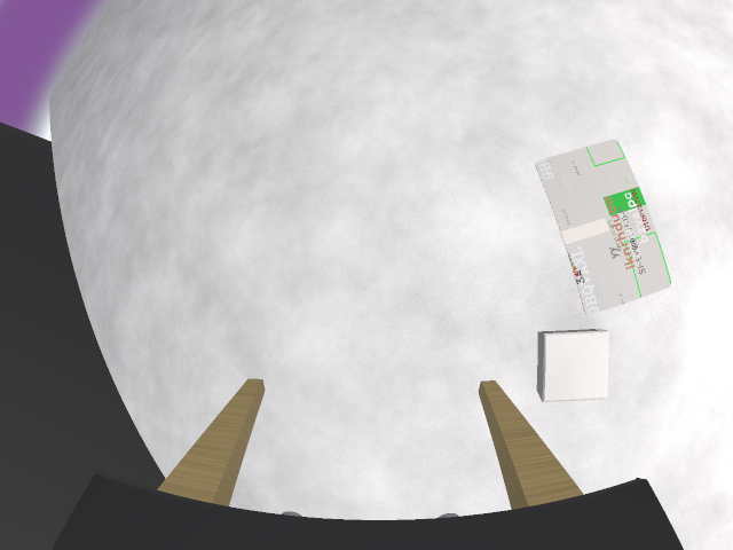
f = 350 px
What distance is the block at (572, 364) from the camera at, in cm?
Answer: about 12.8 cm
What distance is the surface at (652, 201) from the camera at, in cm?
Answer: about 14.3 cm
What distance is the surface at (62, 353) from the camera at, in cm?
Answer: about 38.4 cm
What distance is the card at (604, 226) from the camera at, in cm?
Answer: about 15.3 cm
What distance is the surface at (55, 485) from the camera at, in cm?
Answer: about 23.5 cm
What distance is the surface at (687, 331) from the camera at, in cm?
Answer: about 12.8 cm
